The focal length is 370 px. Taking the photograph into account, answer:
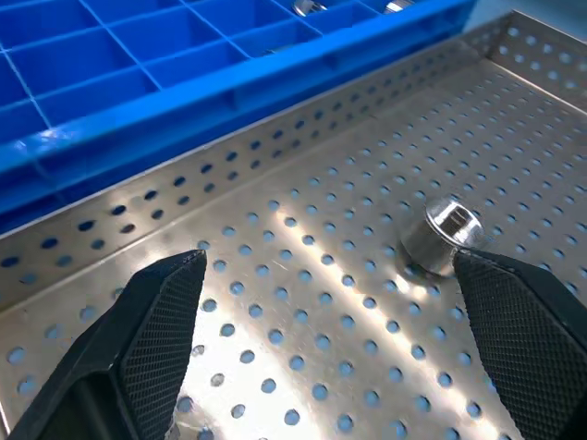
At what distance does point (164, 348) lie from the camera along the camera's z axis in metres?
0.07

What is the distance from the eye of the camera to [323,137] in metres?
0.24

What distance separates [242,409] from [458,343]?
104 millimetres

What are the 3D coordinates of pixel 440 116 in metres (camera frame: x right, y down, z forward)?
(0.110, -0.078, 0.275)

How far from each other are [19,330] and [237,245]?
0.10 meters

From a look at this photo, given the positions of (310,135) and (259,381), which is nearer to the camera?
(259,381)

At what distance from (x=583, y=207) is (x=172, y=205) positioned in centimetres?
25.4

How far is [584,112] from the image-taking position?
29.4 centimetres

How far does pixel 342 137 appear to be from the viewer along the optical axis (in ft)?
0.82

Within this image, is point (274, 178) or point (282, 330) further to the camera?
point (274, 178)

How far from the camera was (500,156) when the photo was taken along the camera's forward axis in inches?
10.11

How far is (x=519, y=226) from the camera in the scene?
0.22 meters

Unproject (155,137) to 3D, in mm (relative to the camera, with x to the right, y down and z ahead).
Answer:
(-65, -39, 169)

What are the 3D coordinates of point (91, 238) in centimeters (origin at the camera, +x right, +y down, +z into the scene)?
(-9.3, 0.9, 16.5)

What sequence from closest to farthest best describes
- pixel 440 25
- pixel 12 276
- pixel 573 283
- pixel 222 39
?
pixel 12 276, pixel 573 283, pixel 222 39, pixel 440 25

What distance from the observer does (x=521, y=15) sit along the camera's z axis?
0.29 meters

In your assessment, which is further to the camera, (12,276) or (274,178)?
(274,178)

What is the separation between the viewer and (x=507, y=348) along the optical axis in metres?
0.08

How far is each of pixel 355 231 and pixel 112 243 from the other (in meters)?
0.13

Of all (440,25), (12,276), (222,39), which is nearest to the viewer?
(12,276)

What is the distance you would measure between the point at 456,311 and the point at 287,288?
85mm

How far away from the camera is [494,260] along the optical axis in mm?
86

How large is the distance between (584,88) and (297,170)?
24.5 centimetres
